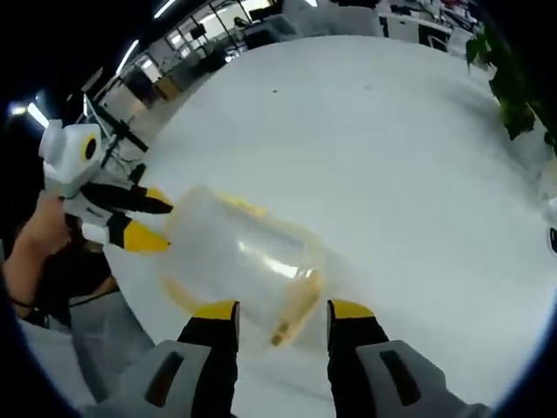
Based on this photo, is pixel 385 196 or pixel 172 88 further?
pixel 172 88

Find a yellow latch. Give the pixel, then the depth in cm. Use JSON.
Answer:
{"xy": [296, 308], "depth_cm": 17.8}

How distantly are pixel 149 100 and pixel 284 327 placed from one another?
20.288 ft

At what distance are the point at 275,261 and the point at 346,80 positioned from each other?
39.4 cm

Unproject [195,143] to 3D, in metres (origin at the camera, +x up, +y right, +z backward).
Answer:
(0.168, -0.205, -0.380)

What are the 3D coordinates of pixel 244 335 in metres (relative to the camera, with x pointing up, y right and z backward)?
(-0.145, -0.043, -0.181)

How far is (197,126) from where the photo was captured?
1.372 ft

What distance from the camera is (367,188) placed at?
0.203 m

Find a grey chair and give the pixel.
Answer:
(104, 347)

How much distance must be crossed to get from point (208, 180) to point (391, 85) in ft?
1.371

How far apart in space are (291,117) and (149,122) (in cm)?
469.9

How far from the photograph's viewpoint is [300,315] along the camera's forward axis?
17.4 centimetres

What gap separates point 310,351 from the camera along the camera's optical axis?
15.5cm

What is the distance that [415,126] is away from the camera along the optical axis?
212mm

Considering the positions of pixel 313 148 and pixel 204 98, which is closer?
pixel 313 148

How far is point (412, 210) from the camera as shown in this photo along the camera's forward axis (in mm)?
174

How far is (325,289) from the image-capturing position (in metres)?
0.177

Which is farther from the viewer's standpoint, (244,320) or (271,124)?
(271,124)

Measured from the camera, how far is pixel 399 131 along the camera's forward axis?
21.8 centimetres
